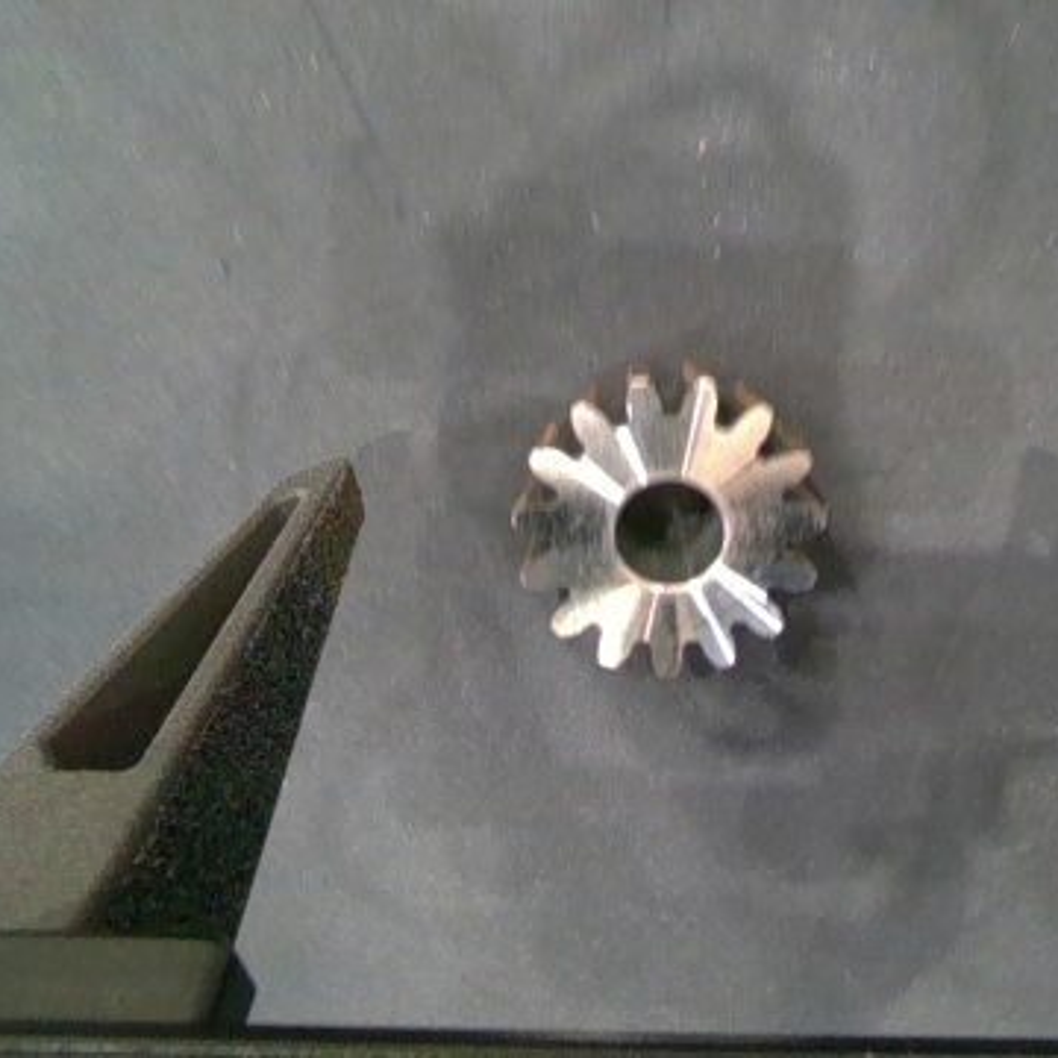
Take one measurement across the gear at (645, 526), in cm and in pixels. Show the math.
Physical span ≈ 4.1 cm
Edge pixels: (531, 539), (823, 506)
Span in the image = √((823 - 531)² + (539 - 506)²) = 294 px
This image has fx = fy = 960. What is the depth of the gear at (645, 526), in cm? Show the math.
Depth = focal length · physical span / span in the image = 960 · 4.1 / 294 = 13.4 cm
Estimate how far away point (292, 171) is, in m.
0.14
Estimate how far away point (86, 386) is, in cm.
14.8
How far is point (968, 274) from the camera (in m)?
0.15
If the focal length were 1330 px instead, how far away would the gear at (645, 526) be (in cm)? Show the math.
Depth = focal length · physical span / span in the image = 1330 · 4.1 / 294 = 18.5 cm
